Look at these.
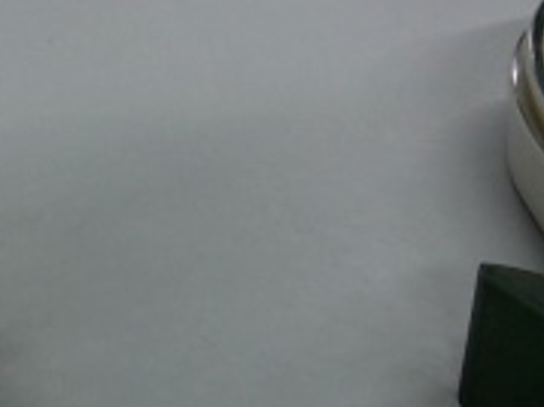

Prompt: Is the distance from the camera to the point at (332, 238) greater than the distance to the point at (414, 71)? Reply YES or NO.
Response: NO

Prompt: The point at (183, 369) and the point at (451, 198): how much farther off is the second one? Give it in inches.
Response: Around 1.0 inches

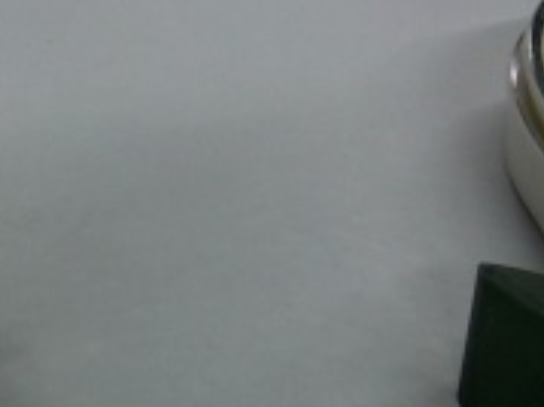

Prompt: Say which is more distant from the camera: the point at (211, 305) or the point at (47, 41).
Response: The point at (47, 41)

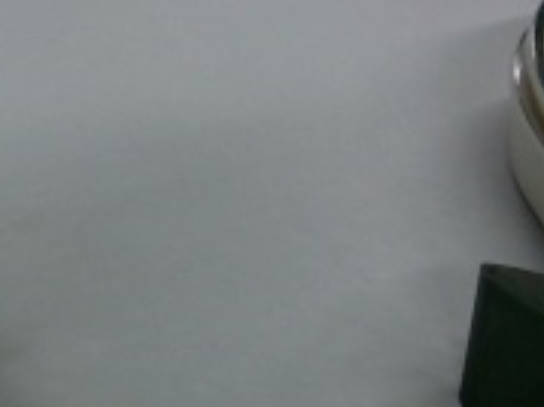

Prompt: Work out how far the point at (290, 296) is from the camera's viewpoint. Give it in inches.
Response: Around 4.5 inches

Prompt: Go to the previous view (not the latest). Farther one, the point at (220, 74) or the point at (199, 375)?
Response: The point at (220, 74)

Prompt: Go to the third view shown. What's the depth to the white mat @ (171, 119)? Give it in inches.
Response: Around 5.2 inches

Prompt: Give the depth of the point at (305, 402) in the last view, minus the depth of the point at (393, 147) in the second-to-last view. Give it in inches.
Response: -1.2 inches

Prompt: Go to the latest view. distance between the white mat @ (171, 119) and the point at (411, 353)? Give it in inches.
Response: Around 2.5 inches

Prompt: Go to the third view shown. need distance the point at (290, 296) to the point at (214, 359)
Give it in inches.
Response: Around 0.7 inches

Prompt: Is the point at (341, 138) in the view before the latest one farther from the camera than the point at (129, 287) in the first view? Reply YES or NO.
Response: YES

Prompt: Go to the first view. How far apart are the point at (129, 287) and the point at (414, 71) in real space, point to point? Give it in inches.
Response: Around 3.0 inches

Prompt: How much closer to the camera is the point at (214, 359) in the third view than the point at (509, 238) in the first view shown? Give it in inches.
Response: 0.8 inches

